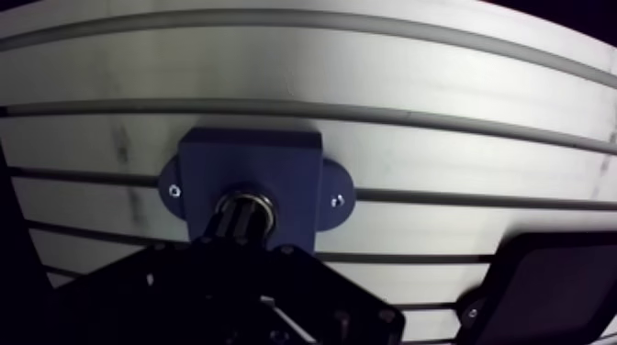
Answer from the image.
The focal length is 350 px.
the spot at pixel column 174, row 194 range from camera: 0.204 metres
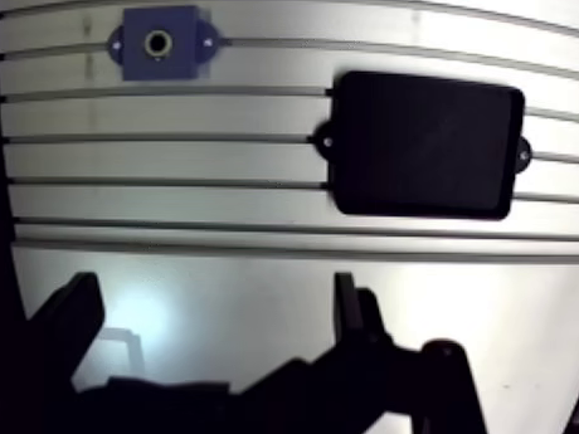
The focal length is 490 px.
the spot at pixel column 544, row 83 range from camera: 0.471 metres
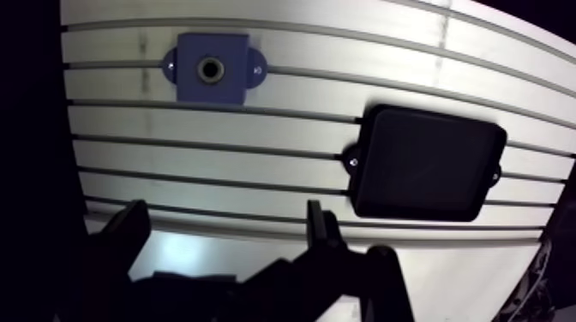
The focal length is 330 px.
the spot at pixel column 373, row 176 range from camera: 0.410 metres
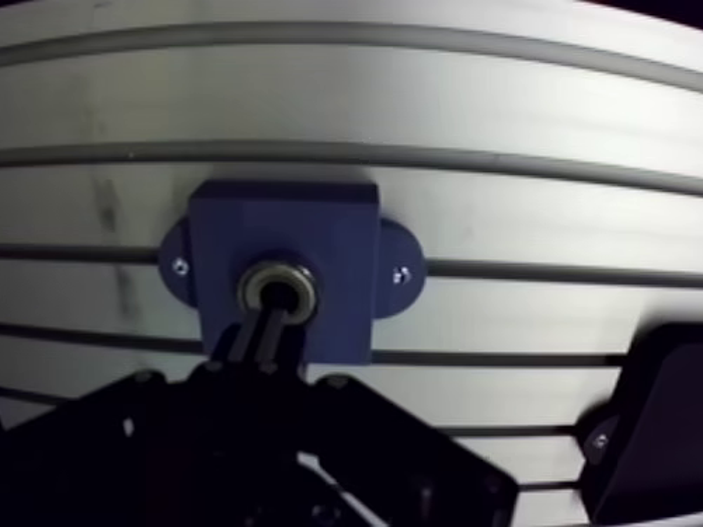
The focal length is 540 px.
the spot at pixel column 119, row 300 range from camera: 0.252 metres
